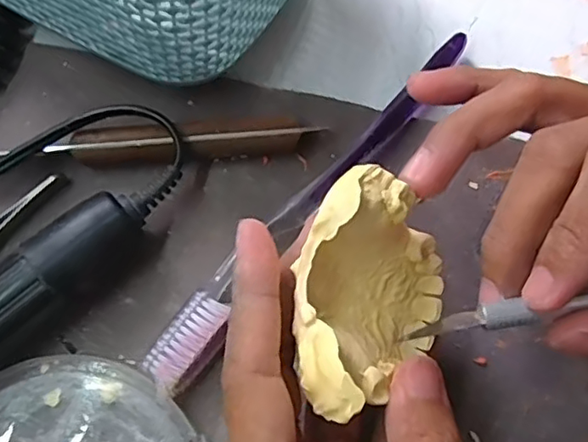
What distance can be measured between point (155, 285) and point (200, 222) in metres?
0.03

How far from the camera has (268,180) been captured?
0.796 ft

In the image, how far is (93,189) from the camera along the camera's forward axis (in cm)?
24.1

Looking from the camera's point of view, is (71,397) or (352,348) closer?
(352,348)

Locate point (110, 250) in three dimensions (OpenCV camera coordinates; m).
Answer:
(-0.067, 0.011, 0.211)

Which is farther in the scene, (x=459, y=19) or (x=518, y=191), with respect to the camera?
(x=459, y=19)

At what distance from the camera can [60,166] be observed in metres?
0.24

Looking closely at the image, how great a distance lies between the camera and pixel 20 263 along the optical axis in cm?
20.1

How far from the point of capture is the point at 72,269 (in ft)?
0.68

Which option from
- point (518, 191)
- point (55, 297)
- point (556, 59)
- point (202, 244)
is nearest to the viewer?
point (518, 191)

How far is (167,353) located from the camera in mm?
206

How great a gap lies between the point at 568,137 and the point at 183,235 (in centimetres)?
14.4

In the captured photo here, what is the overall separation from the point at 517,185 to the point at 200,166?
128 millimetres

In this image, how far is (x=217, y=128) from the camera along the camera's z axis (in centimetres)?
23.1

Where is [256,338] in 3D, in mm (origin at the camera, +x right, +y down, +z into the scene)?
(-10, 32, 157)

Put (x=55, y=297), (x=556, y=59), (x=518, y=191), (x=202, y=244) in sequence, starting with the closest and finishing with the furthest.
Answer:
(x=518, y=191), (x=55, y=297), (x=202, y=244), (x=556, y=59)

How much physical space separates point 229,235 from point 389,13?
0.427 feet

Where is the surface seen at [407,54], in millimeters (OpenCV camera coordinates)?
(51, -75, 264)

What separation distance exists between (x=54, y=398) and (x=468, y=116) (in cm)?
17.2

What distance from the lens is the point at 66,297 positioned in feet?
0.68

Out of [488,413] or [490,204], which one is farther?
[490,204]

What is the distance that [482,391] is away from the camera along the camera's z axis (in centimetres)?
21.4

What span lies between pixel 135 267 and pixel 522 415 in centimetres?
15.6
